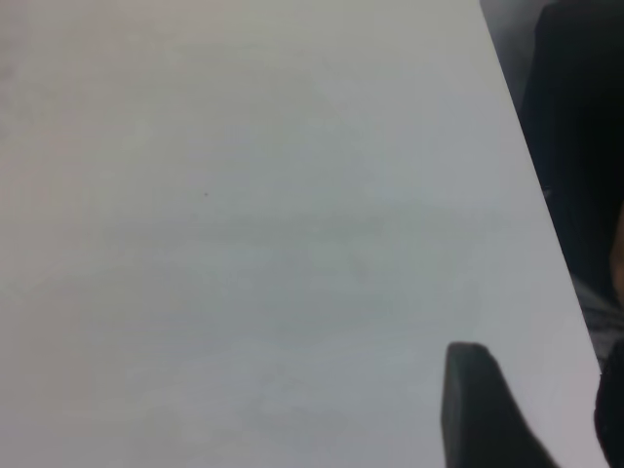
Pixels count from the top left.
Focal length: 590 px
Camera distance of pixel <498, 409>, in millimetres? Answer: 97 mm.
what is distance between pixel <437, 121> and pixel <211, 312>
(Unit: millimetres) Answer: 287 mm.
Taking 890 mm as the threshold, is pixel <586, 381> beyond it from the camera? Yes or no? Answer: No.
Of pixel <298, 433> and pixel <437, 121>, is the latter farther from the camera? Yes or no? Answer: Yes.
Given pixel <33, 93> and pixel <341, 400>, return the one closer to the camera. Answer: Pixel <341, 400>.
